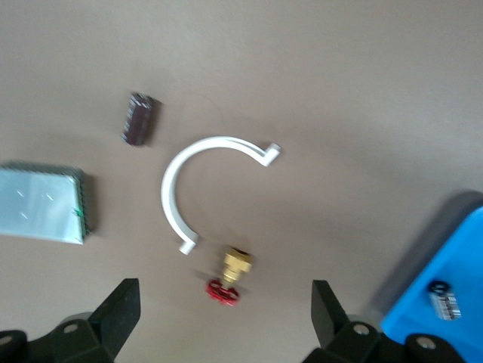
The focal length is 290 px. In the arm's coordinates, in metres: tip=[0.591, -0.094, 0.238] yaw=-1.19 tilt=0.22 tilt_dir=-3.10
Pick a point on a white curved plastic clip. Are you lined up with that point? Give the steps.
White curved plastic clip: at (170, 187)
Going straight down, the gripper lands at: (249, 178)
Offset right in the image ≈ -0.105 m
Offset up in the image ≈ -0.009 m
Image right, in the arm's axes = (cos(yaw), sin(yaw)) = (cos(-1.19), sin(-1.19)) = (0.372, -0.928)
Image up, in the arm's axes = (-sin(yaw), cos(yaw)) = (0.928, 0.372)
Move = offset right * image right + offset up * image up = -0.105 * (0.372, -0.928) + (-0.009) * (0.928, 0.372) = (-0.047, 0.094) m
Target = tip + move = (0.591, -0.094) + (-0.047, 0.094) = (0.544, 0.000) m
Length of the move = sqrt((-0.047)^2 + 0.094^2) = 0.105 m
Lined up (within 0.02 m)? 0.105 >= 0.02, so no
